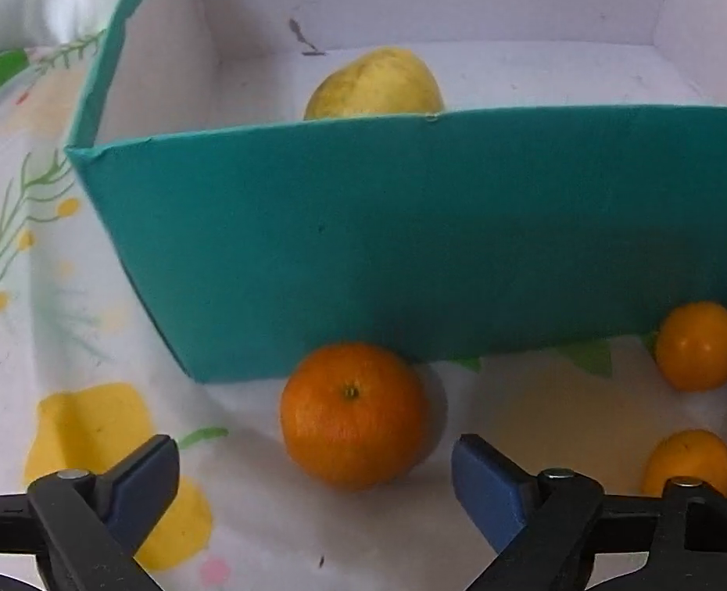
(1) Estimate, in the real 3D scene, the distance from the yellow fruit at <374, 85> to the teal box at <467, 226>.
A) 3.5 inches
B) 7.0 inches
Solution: A) 3.5 inches
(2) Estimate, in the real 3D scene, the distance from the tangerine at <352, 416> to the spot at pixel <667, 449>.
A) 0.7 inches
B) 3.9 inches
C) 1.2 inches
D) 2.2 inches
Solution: B) 3.9 inches
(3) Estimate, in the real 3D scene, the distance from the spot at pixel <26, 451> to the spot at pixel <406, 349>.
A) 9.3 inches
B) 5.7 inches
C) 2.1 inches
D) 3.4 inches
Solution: B) 5.7 inches
